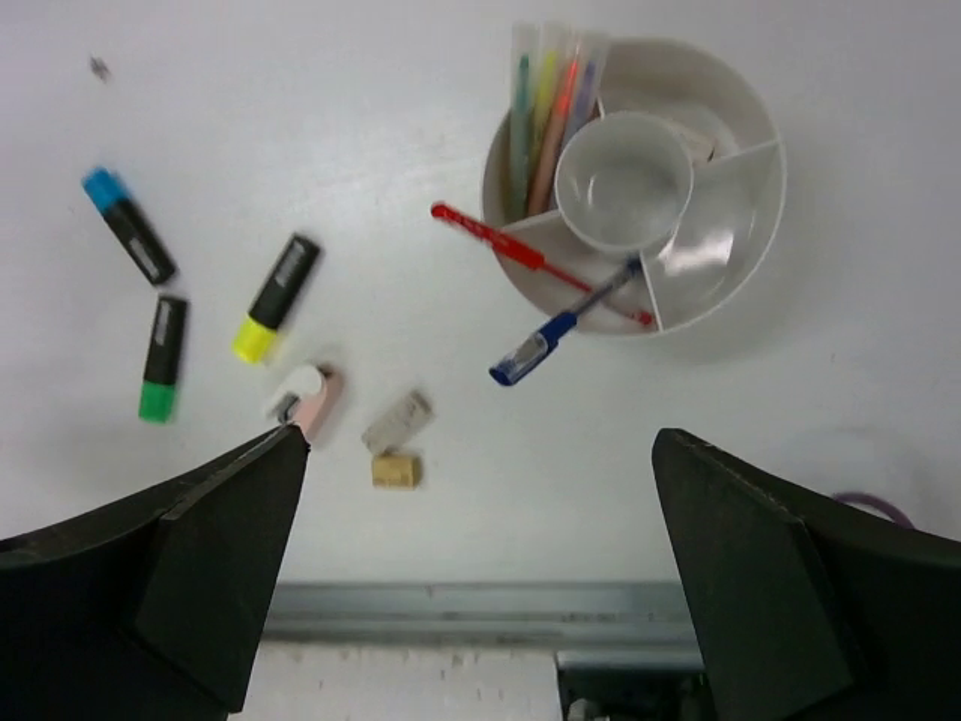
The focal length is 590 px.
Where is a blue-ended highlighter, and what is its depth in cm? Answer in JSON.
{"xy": [105, 188], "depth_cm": 47.0}
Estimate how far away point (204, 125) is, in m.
0.456
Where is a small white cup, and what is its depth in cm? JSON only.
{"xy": [625, 171], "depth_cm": 34.6}
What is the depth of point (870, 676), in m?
0.067
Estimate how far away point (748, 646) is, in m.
0.096
